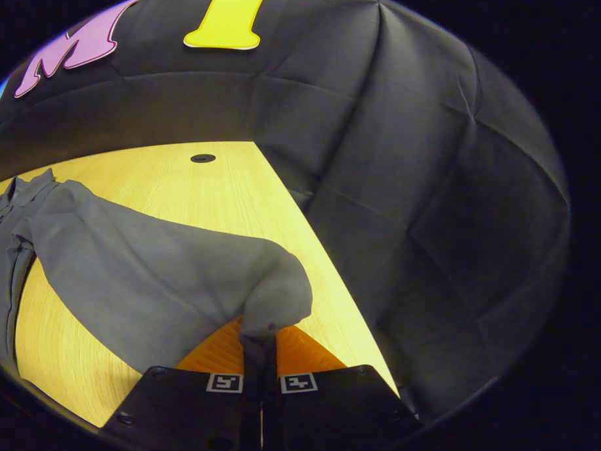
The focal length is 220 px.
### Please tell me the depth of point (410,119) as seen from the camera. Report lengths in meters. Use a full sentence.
The distance from the camera to point (410,119) is 0.354 meters.

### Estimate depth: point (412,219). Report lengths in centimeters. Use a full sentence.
The range from the camera to point (412,219) is 44.3 centimeters.

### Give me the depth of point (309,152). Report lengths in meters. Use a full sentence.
The estimated depth of point (309,152) from the camera is 0.530 meters.

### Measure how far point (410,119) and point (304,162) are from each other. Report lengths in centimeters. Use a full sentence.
The segment joining point (410,119) and point (304,162) has a length of 31.2 centimeters.

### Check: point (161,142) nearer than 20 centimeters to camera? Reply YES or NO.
NO

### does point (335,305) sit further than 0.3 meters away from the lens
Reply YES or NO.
NO

